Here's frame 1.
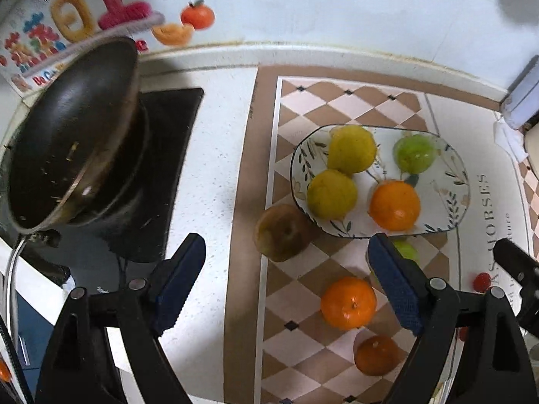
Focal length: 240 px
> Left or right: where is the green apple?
right
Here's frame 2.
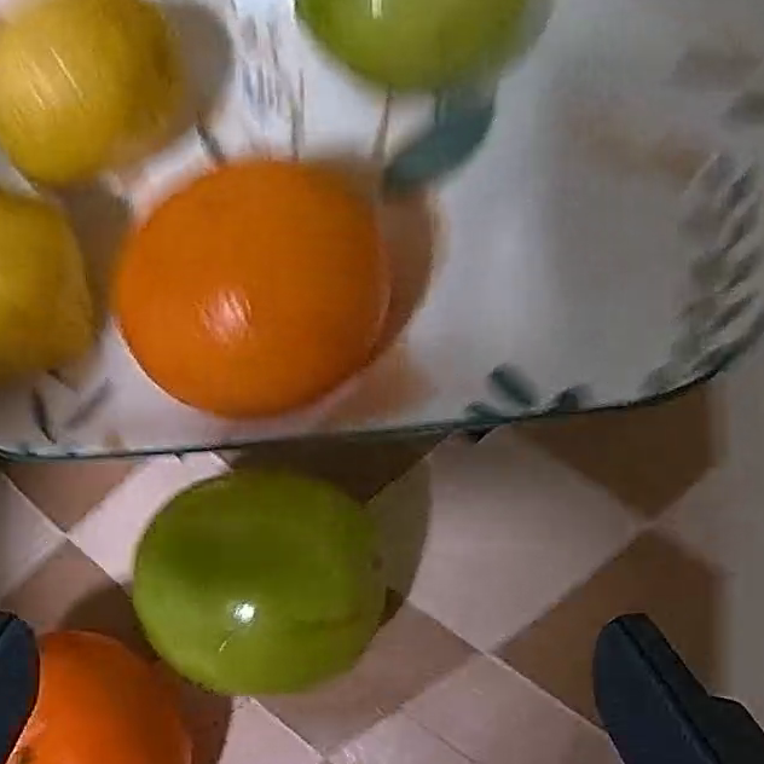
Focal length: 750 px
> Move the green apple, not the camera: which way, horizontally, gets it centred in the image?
right
